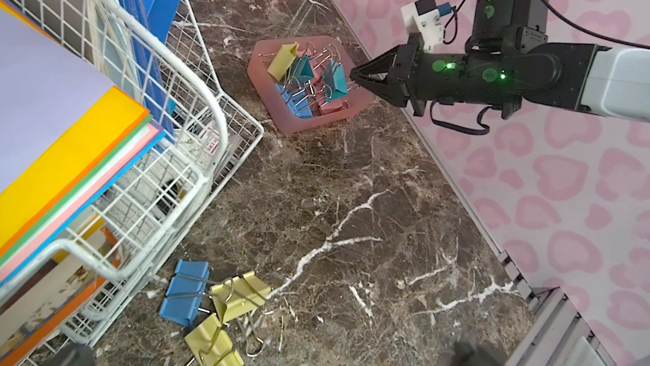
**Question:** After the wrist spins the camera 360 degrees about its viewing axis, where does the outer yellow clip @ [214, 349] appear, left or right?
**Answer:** left

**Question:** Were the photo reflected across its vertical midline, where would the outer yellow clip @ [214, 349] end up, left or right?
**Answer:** right

